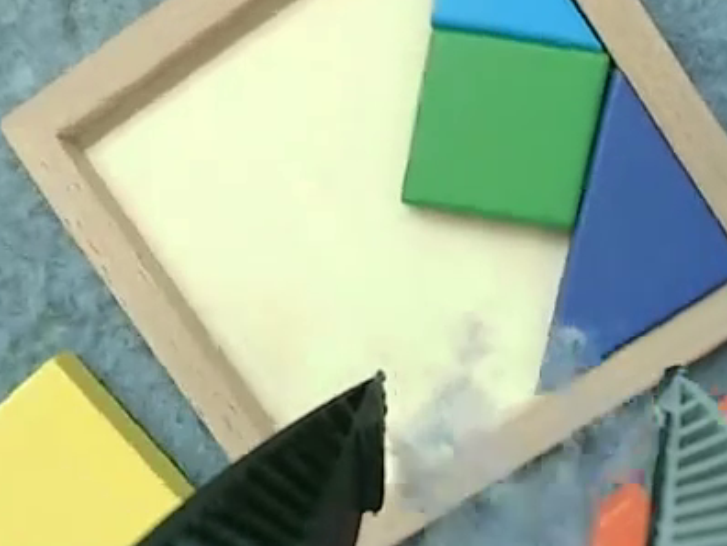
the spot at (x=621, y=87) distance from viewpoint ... 0.153 m
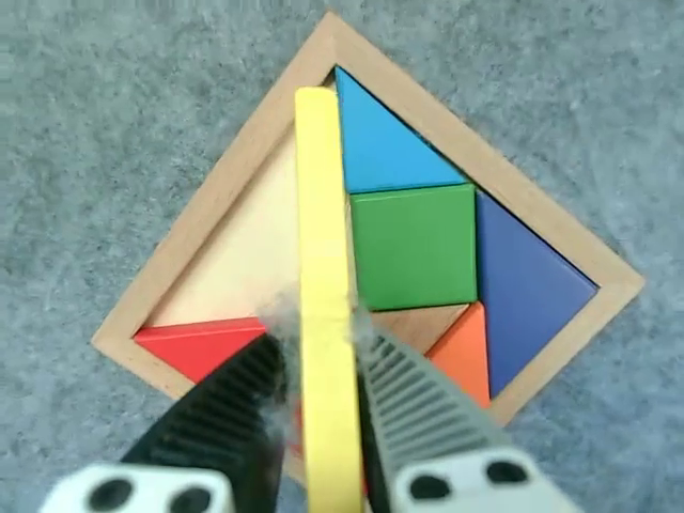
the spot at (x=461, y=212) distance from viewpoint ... 0.127 m
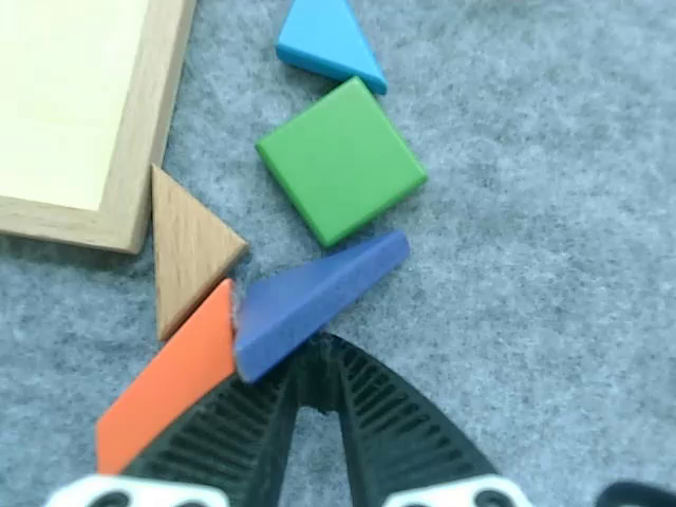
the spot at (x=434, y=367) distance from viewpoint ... 0.137 m
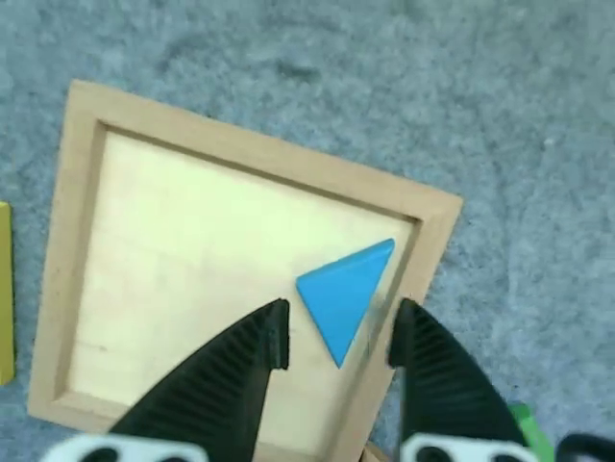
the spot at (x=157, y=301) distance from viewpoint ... 0.160 m
